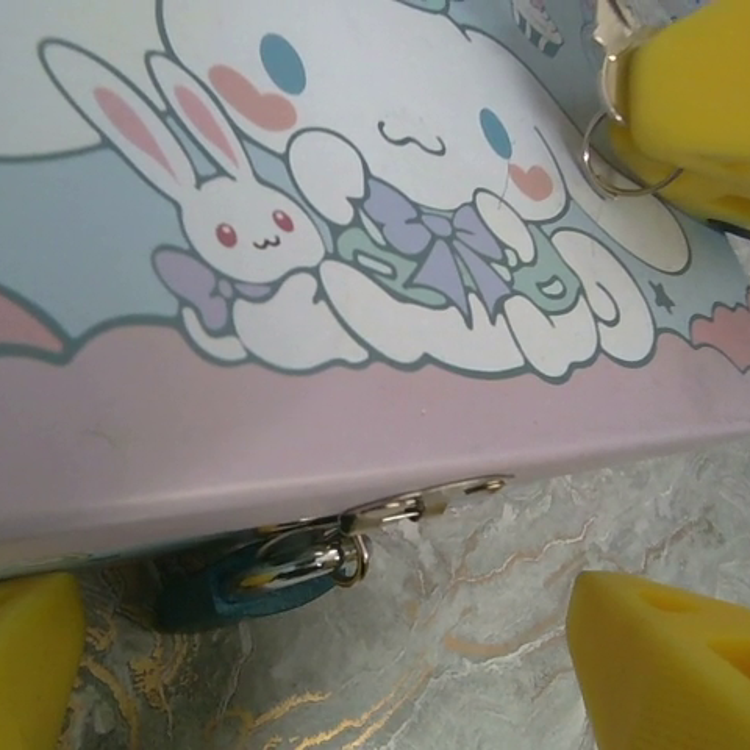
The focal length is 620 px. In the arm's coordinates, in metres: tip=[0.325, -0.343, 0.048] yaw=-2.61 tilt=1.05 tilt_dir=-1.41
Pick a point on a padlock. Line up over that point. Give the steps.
Padlock: at (221, 582)
Going straight down, the gripper lands at: (316, 608)
Error right in the picture ~ -0.014 m
Error up in the picture ~ 0.004 m
Picture right, in the arm's axes = (cos(yaw), sin(yaw)) = (cos(-2.61), sin(-2.61)) = (-0.862, -0.507)
Picture up, in the arm's axes = (-sin(yaw), cos(yaw)) = (0.507, -0.862)
Move = error right * picture right + error up * picture up = -0.014 * (-0.862, -0.507) + 0.004 * (0.507, -0.862) = (0.014, 0.004) m
Goal = tip + move = (0.325, -0.343) + (0.014, 0.004) = (0.339, -0.339) m
Length of the move = sqrt(0.014**2 + 0.004**2) = 0.015 m
Lined up to begin with (within 0.02 m)? 0.015 < 0.02, so yes
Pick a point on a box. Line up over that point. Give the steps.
Box: at (122, 358)
Going straight down, the gripper lands at: (316, 608)
Error right in the picture ~ -0.045 m
Error up in the picture ~ 0.009 m
Picture right, in the arm's axes = (cos(yaw), sin(yaw)) = (cos(-2.61), sin(-2.61)) = (-0.862, -0.507)
Picture up, in the arm's axes = (-sin(yaw), cos(yaw)) = (0.507, -0.862)
Move = error right * picture right + error up * picture up = -0.045 * (-0.862, -0.507) + 0.009 * (0.507, -0.862) = (0.043, 0.015) m
Goal = tip + move = (0.325, -0.343) + (0.043, 0.015) = (0.368, -0.328) m
Length of the move = sqrt(0.043**2 + 0.015**2) = 0.046 m
Lined up to begin with (within 0.02 m)? 0.046 >= 0.02, so no
